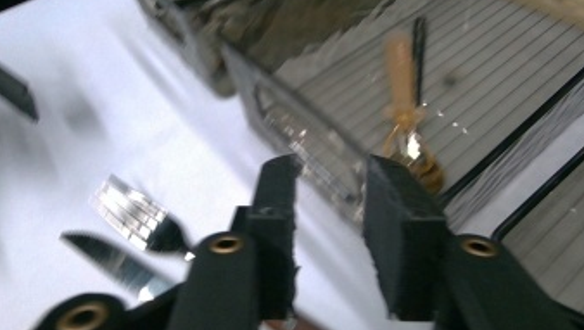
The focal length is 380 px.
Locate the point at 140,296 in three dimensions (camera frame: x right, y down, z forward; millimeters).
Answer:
(-82, 71, 203)

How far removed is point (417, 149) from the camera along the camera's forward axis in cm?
23.3

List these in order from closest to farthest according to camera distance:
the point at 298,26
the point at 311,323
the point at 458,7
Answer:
the point at 311,323 < the point at 298,26 < the point at 458,7

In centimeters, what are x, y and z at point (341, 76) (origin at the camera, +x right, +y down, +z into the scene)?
(3.7, -6.7, 28.2)

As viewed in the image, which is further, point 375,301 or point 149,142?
point 149,142

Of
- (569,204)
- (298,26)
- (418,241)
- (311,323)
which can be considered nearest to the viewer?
(418,241)

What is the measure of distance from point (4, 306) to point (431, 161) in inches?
10.21

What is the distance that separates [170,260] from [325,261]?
8.8 centimetres

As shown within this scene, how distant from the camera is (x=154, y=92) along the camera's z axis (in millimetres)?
302

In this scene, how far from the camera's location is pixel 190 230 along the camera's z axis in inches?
8.81

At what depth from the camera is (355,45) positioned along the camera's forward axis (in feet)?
0.970

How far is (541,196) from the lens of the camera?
133 mm

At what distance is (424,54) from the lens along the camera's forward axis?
0.285 m

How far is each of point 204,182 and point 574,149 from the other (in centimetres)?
22.5

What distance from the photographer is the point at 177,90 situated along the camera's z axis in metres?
0.299

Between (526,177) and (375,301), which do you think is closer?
(375,301)

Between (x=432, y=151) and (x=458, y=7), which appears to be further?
(x=458, y=7)

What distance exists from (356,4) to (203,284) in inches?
10.50

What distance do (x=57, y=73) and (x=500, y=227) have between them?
366mm

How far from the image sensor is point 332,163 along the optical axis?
17.9 cm

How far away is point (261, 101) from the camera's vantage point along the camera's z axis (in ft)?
0.691

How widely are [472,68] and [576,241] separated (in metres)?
0.136

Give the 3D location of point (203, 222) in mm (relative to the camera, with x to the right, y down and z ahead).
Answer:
(-53, 34, 226)
